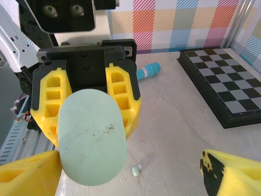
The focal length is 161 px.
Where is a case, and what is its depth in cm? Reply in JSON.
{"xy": [91, 136], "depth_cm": 9.3}
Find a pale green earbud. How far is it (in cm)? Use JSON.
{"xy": [136, 169], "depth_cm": 35.0}
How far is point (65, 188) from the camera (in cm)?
33.5
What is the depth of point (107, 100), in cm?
10.7
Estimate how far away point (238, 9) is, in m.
0.673
